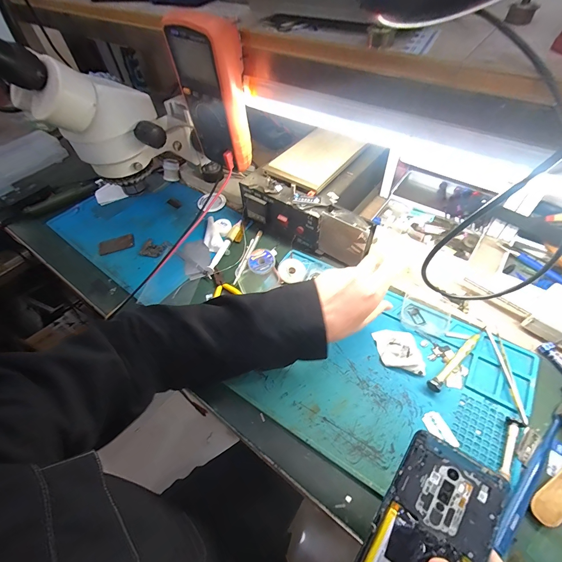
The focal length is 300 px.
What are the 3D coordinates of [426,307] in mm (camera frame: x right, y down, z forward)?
(214, 39, 439)

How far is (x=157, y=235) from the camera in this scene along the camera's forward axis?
1.874ft

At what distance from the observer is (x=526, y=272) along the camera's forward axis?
480 millimetres

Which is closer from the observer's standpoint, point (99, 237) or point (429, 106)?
point (429, 106)

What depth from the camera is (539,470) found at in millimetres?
310

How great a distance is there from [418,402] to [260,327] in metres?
0.22

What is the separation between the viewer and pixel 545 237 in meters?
0.49

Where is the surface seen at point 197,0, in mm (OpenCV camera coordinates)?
(-113, -379, 404)

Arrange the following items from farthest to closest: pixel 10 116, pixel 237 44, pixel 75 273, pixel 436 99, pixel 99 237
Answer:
pixel 10 116 > pixel 99 237 > pixel 75 273 > pixel 237 44 > pixel 436 99

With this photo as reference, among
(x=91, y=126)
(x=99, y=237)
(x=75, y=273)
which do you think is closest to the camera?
(x=91, y=126)

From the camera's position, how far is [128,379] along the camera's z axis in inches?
11.27

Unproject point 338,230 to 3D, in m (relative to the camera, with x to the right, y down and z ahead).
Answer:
(0.090, -0.078, 0.462)

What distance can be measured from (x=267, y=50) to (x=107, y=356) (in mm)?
366

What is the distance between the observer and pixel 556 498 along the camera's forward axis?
0.29 m

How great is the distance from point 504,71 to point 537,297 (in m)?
0.31

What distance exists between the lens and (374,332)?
1.373 ft

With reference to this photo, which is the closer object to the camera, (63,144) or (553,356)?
(553,356)

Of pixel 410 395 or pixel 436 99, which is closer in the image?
pixel 436 99

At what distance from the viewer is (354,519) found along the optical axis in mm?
301

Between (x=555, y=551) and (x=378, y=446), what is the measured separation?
17.0 centimetres

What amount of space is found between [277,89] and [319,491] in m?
0.46

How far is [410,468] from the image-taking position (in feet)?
0.86

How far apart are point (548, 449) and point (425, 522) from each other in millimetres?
195
